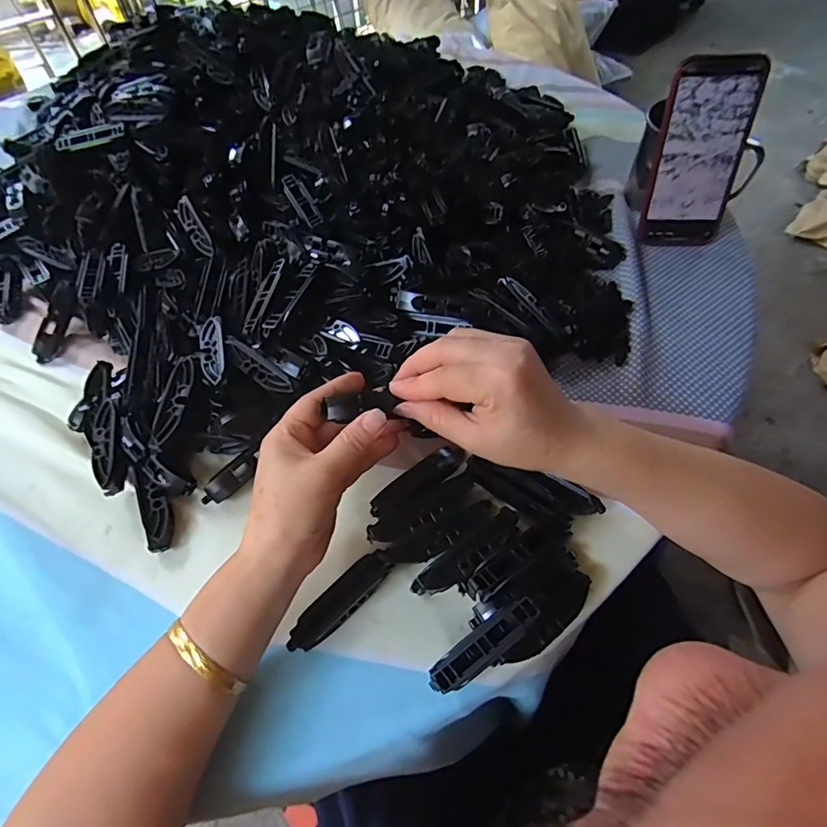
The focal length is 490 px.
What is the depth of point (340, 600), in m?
0.311
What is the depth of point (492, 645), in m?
0.286
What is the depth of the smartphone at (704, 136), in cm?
45.8
